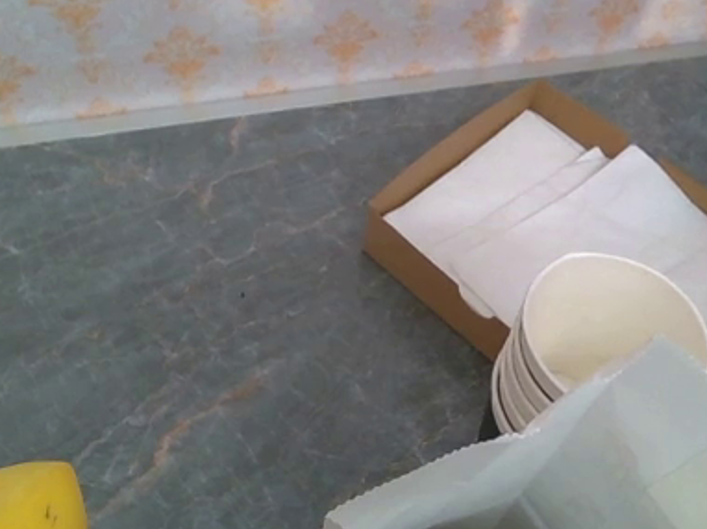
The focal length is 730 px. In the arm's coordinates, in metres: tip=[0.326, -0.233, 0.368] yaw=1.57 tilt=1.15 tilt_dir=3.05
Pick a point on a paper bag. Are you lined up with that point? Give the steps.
Paper bag: pixel (654, 474)
Spot straight below the gripper: below the image
Offset right in the image: about 0.100 m
Offset up in the image: about 0.058 m
Image right, in the arm's axes = (cos(yaw), sin(yaw)) = (cos(1.57), sin(1.57)) = (0.001, 1.000)
Image up, in the arm's axes = (-sin(yaw), cos(yaw)) = (-1.000, 0.001)
Move = offset right * image right + offset up * image up = 0.100 * (0.001, 1.000) + 0.058 * (-1.000, 0.001) = (-0.058, 0.100) m
Target = tip + move = (0.326, -0.233) + (-0.058, 0.100) = (0.268, -0.133) m
Length of the move = sqrt((-0.058)^2 + 0.100^2) = 0.116 m
Lined up (within 0.02 m)? 0.116 >= 0.02, so no
